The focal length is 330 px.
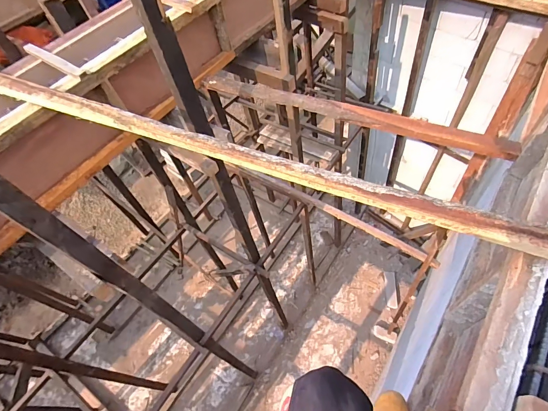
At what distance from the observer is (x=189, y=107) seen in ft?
3.836

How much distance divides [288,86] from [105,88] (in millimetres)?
788

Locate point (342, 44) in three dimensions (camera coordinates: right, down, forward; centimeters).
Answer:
(41.4, -95.3, 190.9)

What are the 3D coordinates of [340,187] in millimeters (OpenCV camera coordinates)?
(133, -35, 634)

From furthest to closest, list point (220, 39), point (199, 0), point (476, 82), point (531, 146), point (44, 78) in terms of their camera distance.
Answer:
point (476, 82) → point (220, 39) → point (199, 0) → point (44, 78) → point (531, 146)

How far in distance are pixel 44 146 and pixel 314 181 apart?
0.958 metres

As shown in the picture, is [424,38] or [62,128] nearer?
[62,128]

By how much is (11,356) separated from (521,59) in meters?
3.232

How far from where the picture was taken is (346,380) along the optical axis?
451mm

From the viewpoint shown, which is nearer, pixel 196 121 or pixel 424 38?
pixel 196 121

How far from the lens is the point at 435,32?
222.6 centimetres

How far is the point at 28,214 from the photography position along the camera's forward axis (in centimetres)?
86.5

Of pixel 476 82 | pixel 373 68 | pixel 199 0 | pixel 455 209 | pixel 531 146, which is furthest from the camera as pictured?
pixel 373 68

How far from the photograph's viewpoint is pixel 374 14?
89.42 inches

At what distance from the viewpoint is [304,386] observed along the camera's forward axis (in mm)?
440

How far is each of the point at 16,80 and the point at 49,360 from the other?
1.639 metres

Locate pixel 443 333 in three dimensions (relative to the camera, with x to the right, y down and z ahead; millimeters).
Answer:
(446, 336, 823)

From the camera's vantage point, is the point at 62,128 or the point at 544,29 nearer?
the point at 62,128

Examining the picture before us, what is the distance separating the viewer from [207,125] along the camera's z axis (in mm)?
1293

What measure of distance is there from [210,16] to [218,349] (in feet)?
7.258

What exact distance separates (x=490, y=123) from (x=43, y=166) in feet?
8.741

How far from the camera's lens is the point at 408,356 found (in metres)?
1.856

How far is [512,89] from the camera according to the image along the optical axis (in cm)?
200.2
